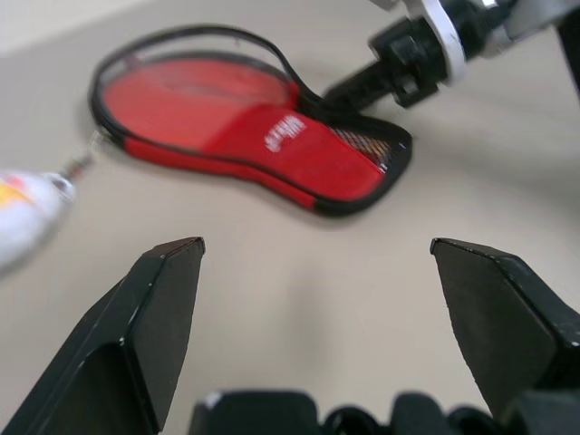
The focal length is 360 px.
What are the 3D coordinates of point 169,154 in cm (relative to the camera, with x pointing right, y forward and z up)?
(-8.3, 24.6, 4.6)

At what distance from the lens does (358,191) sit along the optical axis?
0.745ft

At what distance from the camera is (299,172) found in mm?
234

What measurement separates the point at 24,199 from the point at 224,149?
0.392ft

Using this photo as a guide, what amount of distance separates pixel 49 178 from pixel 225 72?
182 millimetres

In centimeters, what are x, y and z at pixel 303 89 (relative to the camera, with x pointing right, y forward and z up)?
(1.2, 30.8, 11.3)

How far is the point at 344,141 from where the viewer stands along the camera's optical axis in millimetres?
250

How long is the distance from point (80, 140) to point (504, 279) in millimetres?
304

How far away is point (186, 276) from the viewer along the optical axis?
0.283 ft

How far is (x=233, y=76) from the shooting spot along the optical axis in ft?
1.094

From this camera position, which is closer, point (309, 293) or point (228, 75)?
point (309, 293)

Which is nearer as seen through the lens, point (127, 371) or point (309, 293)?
point (127, 371)

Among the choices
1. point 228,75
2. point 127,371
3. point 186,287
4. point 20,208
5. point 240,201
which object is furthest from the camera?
point 228,75

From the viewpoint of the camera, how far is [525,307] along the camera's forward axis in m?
0.065

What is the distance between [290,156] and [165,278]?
17.9cm

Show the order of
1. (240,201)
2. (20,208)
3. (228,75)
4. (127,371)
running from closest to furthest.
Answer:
(127,371) → (20,208) → (240,201) → (228,75)

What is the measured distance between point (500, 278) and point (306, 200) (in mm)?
161

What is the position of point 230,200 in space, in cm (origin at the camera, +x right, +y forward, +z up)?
(-4.0, 24.1, 1.3)

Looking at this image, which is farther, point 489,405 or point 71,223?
point 71,223

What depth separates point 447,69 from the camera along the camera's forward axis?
24.2 cm

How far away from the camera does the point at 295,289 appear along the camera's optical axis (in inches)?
7.66

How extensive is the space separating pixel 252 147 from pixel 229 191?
0.112ft

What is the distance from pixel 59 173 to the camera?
249 millimetres
